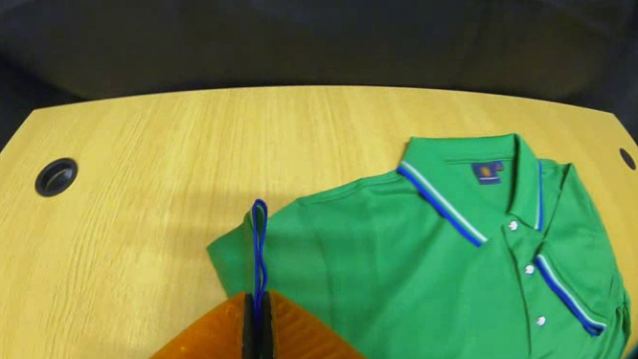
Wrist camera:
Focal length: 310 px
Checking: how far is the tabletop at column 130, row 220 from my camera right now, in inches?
Measured from the camera, the tabletop at column 130, row 220 is 8.1 in away.
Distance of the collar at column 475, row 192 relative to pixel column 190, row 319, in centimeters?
The Euclidean distance from pixel column 190, row 319 to the collar at column 475, row 192 measures 24.8 cm.
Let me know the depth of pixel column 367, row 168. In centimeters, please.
The camera sees pixel column 367, row 168 at a depth of 26.5 cm.
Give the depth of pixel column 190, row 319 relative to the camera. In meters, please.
Pixel column 190, row 319 appears at a camera distance of 0.161 m.
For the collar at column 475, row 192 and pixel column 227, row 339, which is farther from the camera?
As for the collar at column 475, row 192 and pixel column 227, row 339, the farther away is the collar at column 475, row 192.
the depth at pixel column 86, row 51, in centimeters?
In this image, the depth of pixel column 86, row 51 is roughly 25.1 cm.
